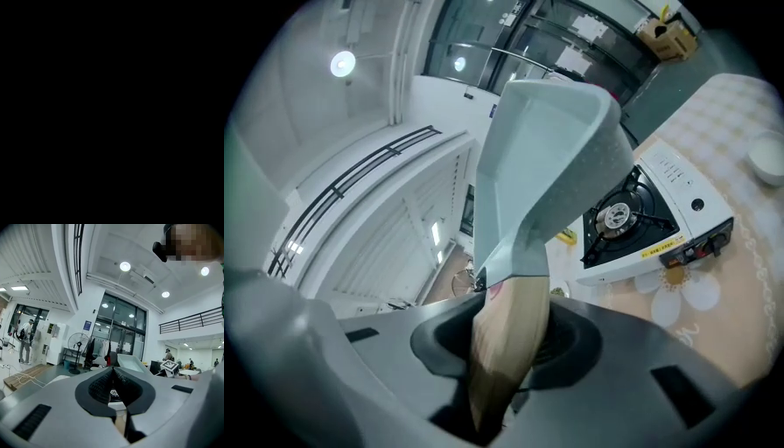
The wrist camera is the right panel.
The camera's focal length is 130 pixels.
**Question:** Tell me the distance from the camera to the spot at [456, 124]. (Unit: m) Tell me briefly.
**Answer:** Close to 2.65 metres.

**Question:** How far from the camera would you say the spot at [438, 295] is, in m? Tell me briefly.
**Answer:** Its depth is about 5.34 metres.

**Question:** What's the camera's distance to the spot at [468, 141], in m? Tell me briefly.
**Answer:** About 2.65 metres from the camera.

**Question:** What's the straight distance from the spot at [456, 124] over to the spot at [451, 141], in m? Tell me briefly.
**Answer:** About 0.76 metres, straight-line.

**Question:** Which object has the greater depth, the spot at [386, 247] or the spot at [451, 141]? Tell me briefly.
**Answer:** The spot at [451, 141] is the more distant one.

